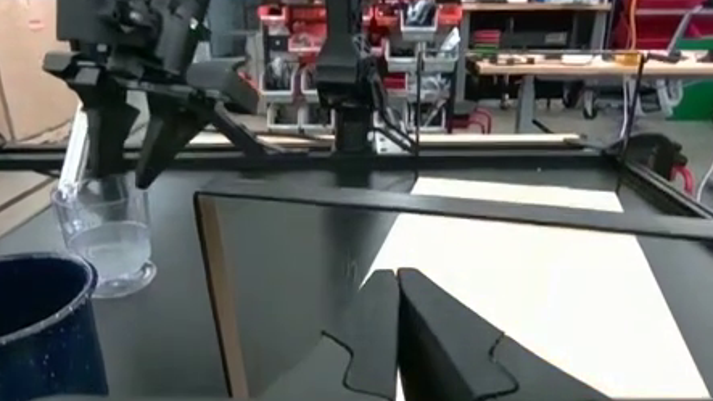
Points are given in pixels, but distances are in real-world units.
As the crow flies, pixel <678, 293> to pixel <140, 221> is 44.6 centimetres.
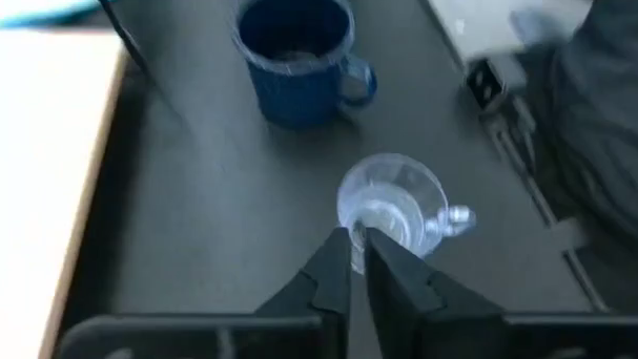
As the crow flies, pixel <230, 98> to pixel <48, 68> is 16.2 centimetres.
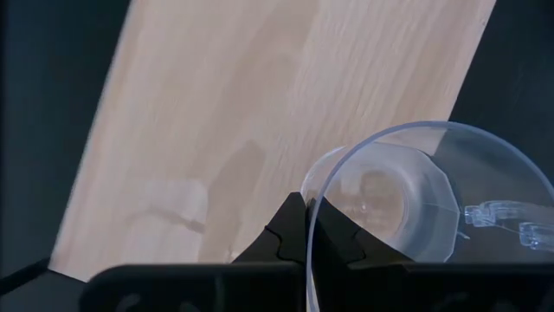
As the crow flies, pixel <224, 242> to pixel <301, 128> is 8.7 centimetres.
